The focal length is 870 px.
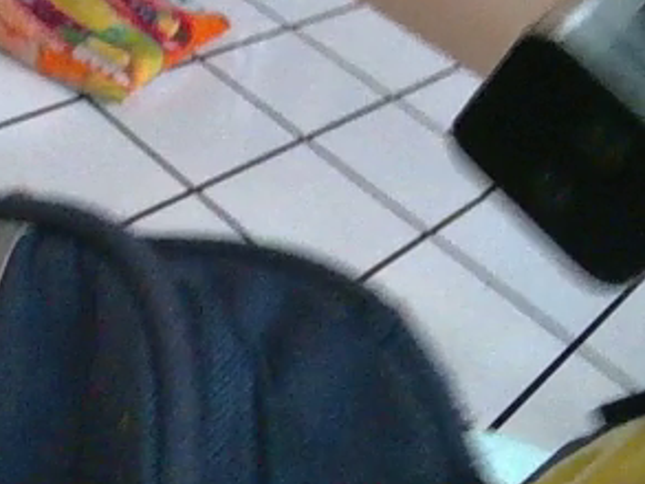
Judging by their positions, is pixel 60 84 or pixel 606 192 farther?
pixel 60 84

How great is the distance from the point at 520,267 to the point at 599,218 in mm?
394

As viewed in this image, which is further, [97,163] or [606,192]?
[97,163]

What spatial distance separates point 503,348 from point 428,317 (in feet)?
0.136

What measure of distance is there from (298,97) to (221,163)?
104 mm

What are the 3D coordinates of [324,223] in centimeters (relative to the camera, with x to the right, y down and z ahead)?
(0.0, -1.1, 50.6)

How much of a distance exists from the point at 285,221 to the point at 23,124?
6.36 inches

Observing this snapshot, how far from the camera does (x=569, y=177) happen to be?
0.149m

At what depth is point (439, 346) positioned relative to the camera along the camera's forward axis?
0.463m

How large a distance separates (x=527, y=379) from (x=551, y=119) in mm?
339

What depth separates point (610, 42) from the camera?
0.137 meters

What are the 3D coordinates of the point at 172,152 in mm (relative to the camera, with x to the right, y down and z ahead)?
(-89, -53, 509)

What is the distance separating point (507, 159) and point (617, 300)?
414mm

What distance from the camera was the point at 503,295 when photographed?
510 millimetres

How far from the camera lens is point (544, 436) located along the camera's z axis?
0.441m

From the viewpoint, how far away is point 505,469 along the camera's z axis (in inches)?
15.24

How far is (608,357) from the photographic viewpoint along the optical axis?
0.500 metres

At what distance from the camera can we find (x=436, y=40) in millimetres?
762

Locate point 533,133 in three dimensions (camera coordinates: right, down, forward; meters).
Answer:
(0.034, -0.018, 0.150)

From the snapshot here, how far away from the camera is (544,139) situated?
0.149 metres
